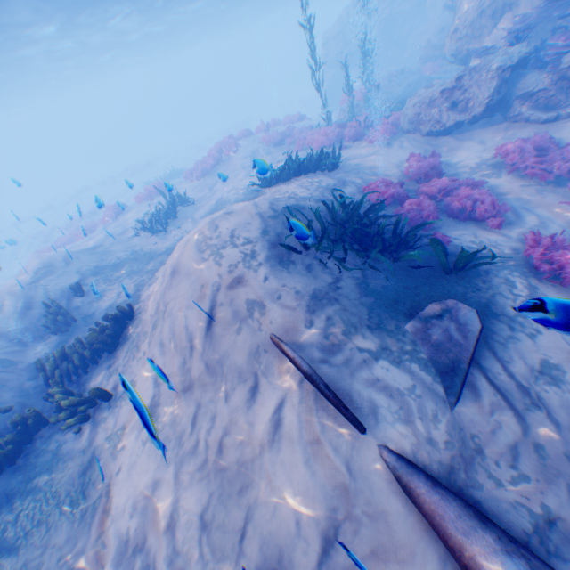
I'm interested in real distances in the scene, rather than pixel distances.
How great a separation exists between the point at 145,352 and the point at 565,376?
297 inches

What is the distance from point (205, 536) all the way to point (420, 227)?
6818mm

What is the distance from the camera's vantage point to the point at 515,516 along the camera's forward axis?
332cm

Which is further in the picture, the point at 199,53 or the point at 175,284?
the point at 199,53

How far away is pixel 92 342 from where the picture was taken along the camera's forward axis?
7328 mm

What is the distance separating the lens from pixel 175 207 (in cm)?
1418

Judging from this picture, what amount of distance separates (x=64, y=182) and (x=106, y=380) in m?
72.0

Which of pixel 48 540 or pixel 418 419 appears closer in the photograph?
pixel 418 419

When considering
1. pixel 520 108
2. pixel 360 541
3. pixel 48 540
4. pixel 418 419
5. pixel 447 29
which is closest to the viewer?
pixel 360 541

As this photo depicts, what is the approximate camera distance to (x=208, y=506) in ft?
12.9

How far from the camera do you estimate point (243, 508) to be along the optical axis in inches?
148

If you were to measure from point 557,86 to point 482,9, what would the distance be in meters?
7.09

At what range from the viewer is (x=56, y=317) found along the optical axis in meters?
8.97

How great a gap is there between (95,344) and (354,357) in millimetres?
6477

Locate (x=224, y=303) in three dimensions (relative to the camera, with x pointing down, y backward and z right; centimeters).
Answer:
(35, -554, -117)

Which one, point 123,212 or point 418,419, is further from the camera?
point 123,212

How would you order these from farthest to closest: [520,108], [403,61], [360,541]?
[403,61], [520,108], [360,541]

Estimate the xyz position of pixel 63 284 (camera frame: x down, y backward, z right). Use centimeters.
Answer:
(-2, -1031, -801)

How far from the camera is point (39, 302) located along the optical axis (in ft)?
31.5

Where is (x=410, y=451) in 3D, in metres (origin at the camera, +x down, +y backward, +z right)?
(2.17, -3.71, 1.63)

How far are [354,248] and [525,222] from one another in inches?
174

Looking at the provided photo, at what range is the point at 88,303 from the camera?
9781 millimetres

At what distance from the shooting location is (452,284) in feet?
18.1
